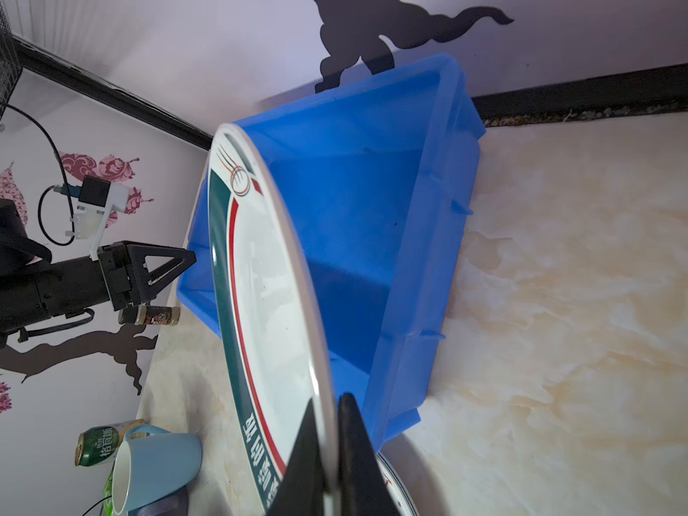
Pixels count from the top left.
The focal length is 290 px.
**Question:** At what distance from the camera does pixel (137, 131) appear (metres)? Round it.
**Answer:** About 0.64 metres.

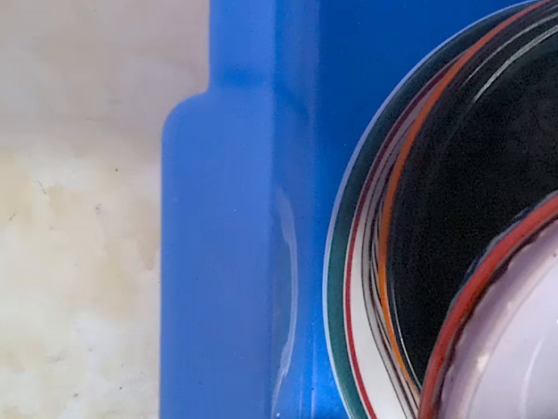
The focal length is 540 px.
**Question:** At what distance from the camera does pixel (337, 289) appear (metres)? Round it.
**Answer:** About 0.15 metres.

